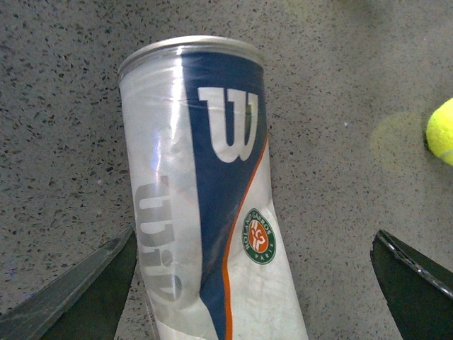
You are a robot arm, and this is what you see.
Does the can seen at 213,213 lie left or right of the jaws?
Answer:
That's left.
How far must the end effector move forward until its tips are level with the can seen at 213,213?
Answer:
15 mm forward.
